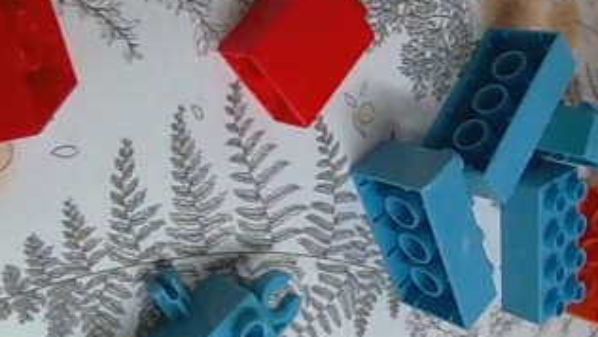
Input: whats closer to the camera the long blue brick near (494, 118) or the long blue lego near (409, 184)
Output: The long blue lego
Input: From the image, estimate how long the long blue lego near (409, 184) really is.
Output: 6.8 centimeters
